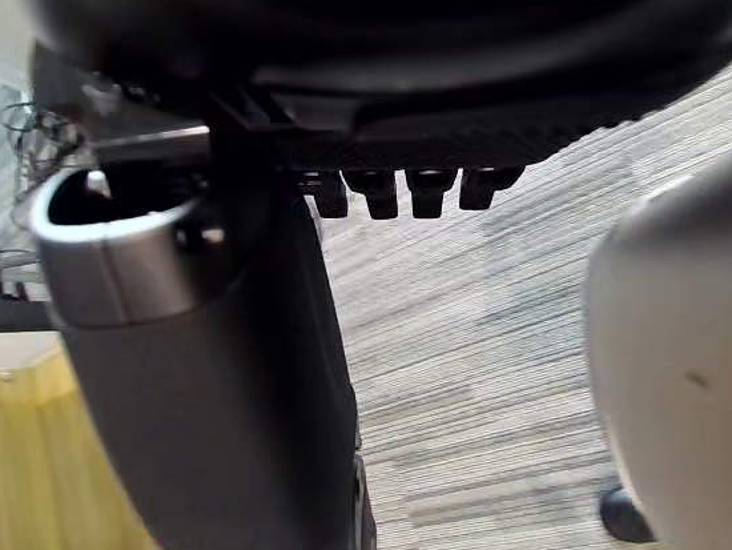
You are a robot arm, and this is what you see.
Which one is less deep in the scene, the spot at 699,413 or the spot at 599,525? Answer in a sentence.
Out of the spot at 699,413 and the spot at 599,525, closest to the camera is the spot at 699,413.
Given the spot at 328,167 and the spot at 606,204, return the one farther from the camera. Answer in a sentence.
In terms of distance to the camera, between the spot at 328,167 and the spot at 606,204 the larger belongs to the spot at 606,204.
Am I right that the spot at 477,438 is closer to the camera than the spot at 230,540, or not? Return a boolean.
false
Measure how far the spot at 149,364 and the spot at 230,540 are from each other. Answer in a sentence.
Taking depth into account, the spot at 149,364 and the spot at 230,540 are 3.0 centimetres apart.
